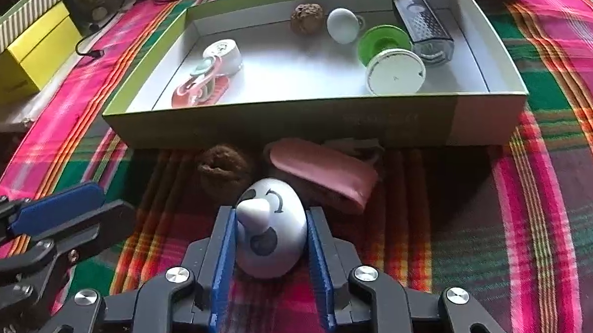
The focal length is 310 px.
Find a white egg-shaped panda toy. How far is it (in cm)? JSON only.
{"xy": [270, 215], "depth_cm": 11.4}
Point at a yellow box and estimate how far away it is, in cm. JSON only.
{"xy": [32, 60], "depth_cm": 37.9}
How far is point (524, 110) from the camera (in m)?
0.131
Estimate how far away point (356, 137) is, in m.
0.143
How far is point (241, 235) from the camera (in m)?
0.116
